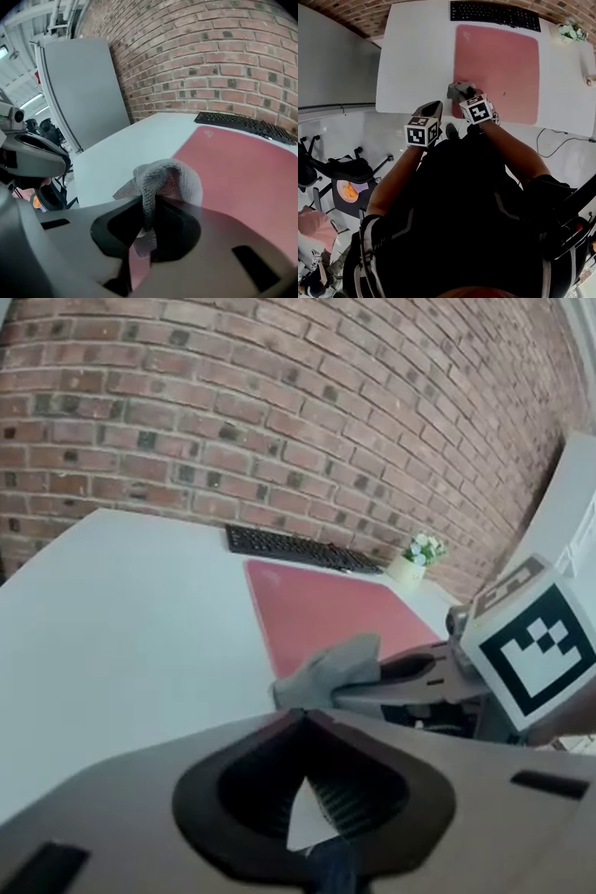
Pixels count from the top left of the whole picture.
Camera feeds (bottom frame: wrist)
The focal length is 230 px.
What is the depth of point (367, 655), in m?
0.19
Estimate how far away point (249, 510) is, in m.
0.57
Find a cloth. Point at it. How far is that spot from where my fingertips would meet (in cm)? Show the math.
Where the fingertips would meet: at (318, 704), depth ≈ 11.0 cm
Cloth: at (332, 670), depth ≈ 18.7 cm
Forward = object depth - fingertip depth = 18.7 - 11.0 = 7.7 cm
Right of the fingertips ≈ 1.7 cm
Down from the fingertips ≈ 0.7 cm
Total distance = sqrt(forward^2 + right^2 + down^2) = sqrt(7.7^2 + 1.7^2 + 0.7^2) = 7.9 cm
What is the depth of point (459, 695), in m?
0.11
